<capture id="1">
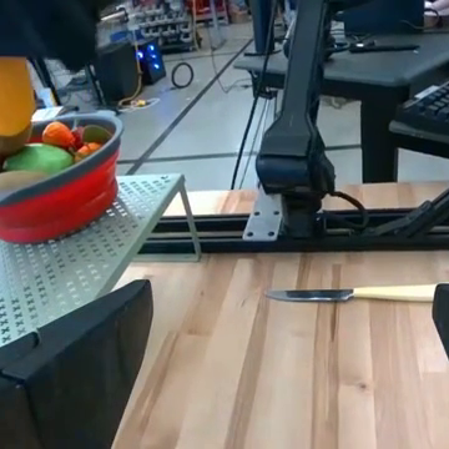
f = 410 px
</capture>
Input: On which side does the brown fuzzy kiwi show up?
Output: left
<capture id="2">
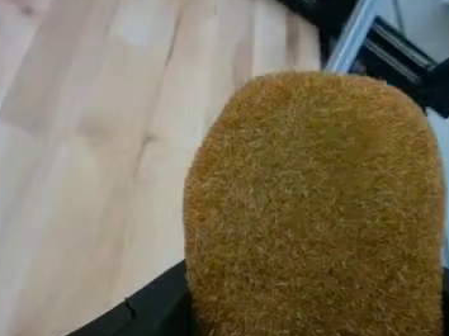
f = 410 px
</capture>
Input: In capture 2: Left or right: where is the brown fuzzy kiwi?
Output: right
